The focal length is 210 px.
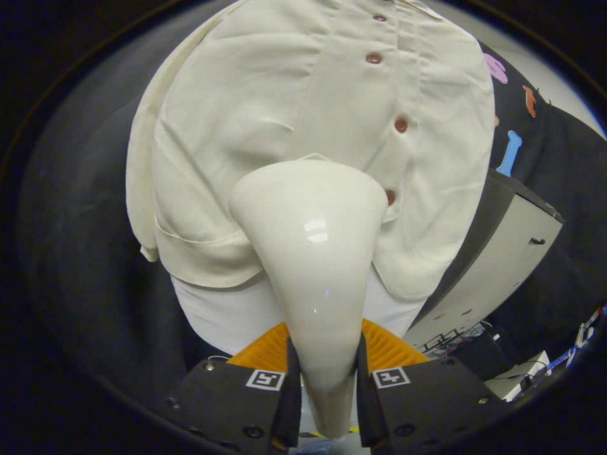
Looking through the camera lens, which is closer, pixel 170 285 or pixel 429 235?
pixel 429 235

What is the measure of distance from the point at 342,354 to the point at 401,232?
14.6 cm

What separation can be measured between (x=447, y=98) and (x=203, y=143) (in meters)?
0.234

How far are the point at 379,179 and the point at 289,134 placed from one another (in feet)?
0.278

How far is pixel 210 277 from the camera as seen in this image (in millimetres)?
193

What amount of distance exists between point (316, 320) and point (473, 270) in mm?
292

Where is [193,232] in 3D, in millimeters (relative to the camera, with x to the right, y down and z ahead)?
(-102, 5, 172)

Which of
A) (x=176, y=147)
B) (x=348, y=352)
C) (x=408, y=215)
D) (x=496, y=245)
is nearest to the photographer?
(x=348, y=352)

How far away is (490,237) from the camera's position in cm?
19.3

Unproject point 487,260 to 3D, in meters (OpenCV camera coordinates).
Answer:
(0.289, 0.058, 0.227)

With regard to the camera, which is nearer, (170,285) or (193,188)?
(193,188)

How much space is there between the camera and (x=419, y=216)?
0.183 m

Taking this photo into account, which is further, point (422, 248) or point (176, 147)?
point (422, 248)

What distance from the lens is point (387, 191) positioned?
0.166 meters

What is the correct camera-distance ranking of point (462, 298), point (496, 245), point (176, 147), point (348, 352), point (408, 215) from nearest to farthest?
point (348, 352), point (176, 147), point (408, 215), point (496, 245), point (462, 298)

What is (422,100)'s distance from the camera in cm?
13.2

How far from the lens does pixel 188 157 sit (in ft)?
0.480

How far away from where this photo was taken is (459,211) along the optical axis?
7.15 inches

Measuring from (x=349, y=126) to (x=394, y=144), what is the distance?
4.2cm

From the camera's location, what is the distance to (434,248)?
20.0 centimetres

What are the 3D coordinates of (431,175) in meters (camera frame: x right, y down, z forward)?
(0.120, -0.059, 0.165)

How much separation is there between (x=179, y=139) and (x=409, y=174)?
0.673 feet

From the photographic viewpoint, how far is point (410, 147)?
15.1cm
